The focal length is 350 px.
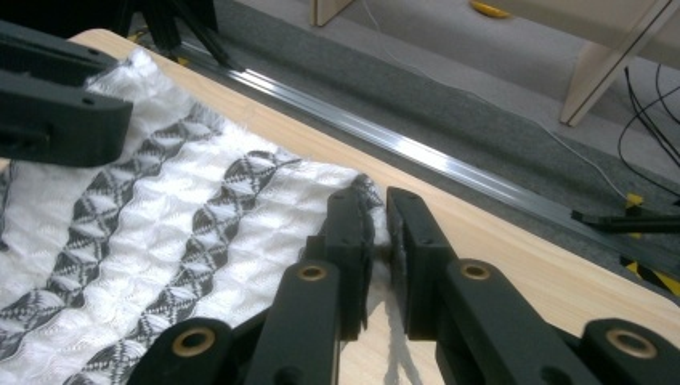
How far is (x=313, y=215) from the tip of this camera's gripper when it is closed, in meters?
0.017

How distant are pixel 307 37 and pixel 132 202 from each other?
1678 millimetres

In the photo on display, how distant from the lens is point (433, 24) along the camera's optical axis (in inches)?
69.33

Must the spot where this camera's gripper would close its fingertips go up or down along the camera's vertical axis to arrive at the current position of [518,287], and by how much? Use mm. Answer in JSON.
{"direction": "down", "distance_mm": 83}

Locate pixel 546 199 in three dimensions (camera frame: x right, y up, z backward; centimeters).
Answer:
(69.5, -2.5, -116.7)

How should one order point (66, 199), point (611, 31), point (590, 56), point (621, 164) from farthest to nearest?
point (590, 56) > point (621, 164) > point (611, 31) > point (66, 199)

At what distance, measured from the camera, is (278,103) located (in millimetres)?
1348

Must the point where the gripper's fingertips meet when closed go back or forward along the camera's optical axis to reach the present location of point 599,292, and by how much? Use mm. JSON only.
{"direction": "forward", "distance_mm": 214}

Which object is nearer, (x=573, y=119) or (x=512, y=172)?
(x=512, y=172)

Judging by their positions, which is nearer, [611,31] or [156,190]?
[156,190]

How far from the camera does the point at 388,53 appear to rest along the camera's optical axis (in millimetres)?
1593

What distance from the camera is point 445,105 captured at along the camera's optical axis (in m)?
1.422

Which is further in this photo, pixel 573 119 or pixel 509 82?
pixel 509 82

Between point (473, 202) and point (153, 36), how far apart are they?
1.397 meters

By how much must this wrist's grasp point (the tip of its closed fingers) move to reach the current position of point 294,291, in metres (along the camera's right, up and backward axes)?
(-0.017, -0.010, 0.052)

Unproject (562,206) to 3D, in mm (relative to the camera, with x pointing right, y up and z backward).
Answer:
(745, -46, -1159)

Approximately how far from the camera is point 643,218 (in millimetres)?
1008

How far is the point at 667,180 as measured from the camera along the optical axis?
1258mm

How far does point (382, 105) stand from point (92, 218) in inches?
53.41

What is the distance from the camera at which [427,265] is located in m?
0.071

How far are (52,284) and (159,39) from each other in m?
1.589

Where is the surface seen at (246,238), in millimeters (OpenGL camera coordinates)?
(-31, -15, -116)

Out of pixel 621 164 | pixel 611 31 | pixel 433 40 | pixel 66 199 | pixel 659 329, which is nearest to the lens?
pixel 66 199

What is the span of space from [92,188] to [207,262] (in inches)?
1.75

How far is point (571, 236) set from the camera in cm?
111.0

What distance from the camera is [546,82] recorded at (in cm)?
155.6

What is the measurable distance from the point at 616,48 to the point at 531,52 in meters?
0.564
